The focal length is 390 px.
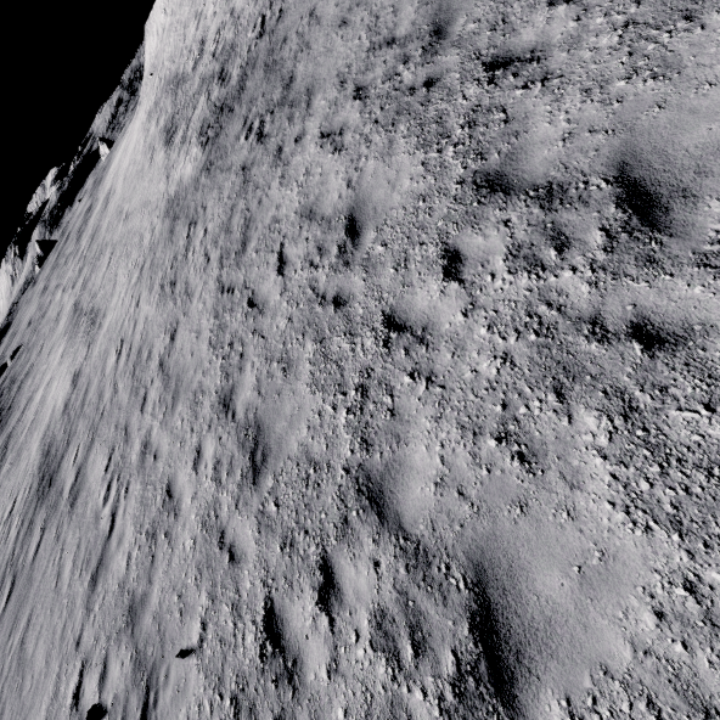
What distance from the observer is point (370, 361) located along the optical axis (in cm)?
525

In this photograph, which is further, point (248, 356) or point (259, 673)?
point (248, 356)

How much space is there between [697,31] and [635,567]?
5.06 m

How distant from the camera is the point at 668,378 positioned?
10.0 ft

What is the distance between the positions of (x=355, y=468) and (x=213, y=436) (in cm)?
372

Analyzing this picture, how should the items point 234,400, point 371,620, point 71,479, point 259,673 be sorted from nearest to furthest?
point 371,620 → point 259,673 → point 234,400 → point 71,479

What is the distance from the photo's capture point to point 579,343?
11.7 feet

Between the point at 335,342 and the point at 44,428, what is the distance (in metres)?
20.4

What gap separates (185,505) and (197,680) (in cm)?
270

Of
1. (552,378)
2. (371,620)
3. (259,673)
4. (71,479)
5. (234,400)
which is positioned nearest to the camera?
(552,378)

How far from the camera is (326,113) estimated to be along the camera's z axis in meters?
9.09

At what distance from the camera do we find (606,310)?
353 cm

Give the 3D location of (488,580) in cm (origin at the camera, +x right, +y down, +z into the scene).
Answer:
(111, 191, 335)

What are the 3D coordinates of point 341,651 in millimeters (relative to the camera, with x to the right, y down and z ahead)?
(-196, 3037, 4014)

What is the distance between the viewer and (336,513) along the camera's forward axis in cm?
470

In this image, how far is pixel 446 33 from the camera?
6.91m

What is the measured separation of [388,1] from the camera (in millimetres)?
9020

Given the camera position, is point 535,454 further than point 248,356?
No

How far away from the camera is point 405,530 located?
4025 mm

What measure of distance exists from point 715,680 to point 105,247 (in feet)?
114

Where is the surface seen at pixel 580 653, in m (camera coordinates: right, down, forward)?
(1.59, 2.12, 2.79)

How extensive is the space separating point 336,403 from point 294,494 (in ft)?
4.47

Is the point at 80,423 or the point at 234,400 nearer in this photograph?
the point at 234,400
